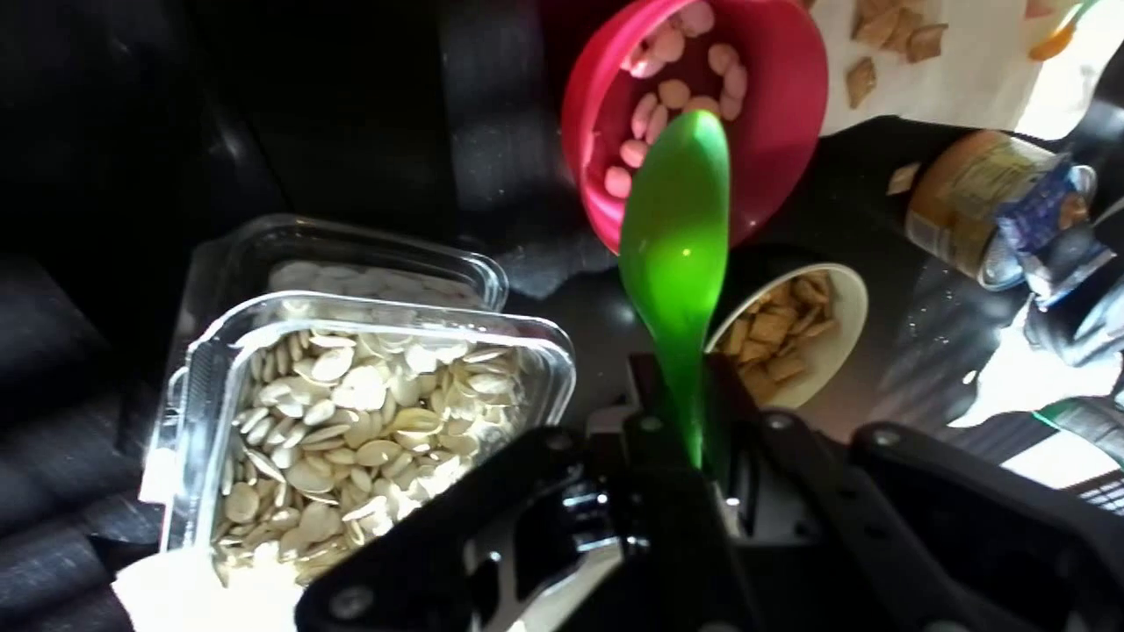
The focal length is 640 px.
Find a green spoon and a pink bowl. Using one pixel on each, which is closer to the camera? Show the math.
Green spoon: pixel (680, 237), depth ~ 15.2 cm
Pink bowl: pixel (785, 149), depth ~ 30.2 cm
Comparison: 15.2 < 30.2
Answer: green spoon
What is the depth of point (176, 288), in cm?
25.4
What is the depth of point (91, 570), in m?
0.32
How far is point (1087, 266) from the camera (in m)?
0.41
